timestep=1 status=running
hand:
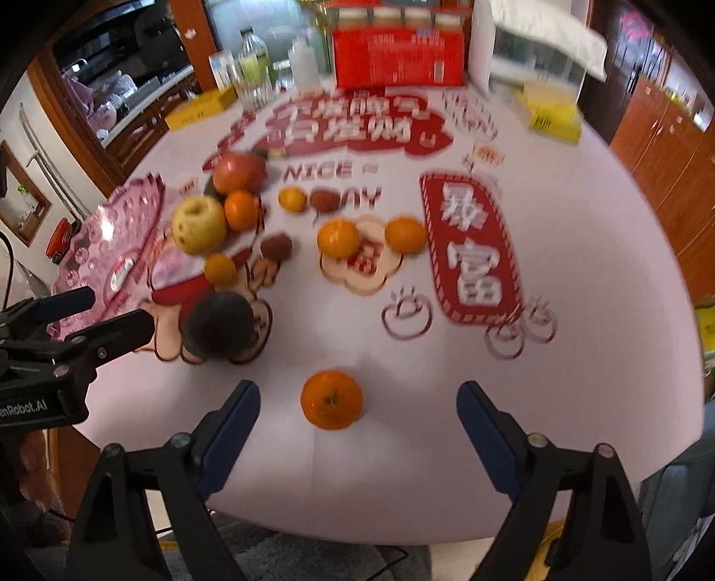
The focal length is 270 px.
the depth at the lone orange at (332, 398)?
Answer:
around 6.8 inches
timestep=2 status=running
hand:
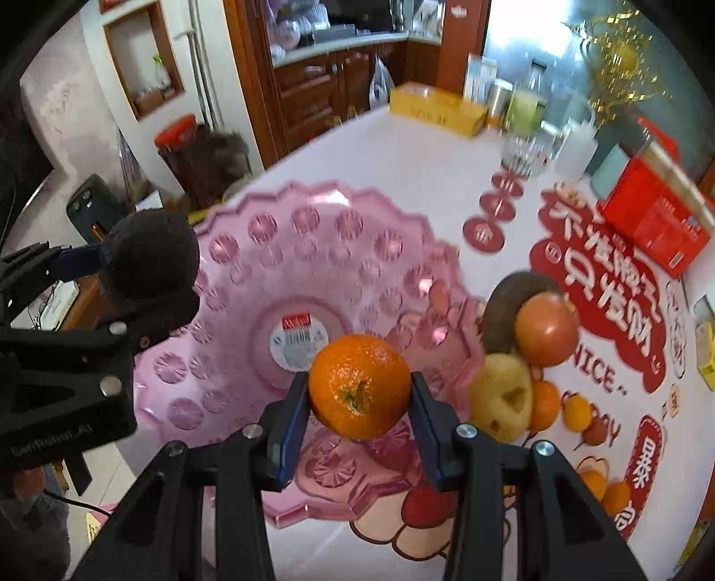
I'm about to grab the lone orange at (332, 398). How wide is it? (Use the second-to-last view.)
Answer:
around 1.7 inches
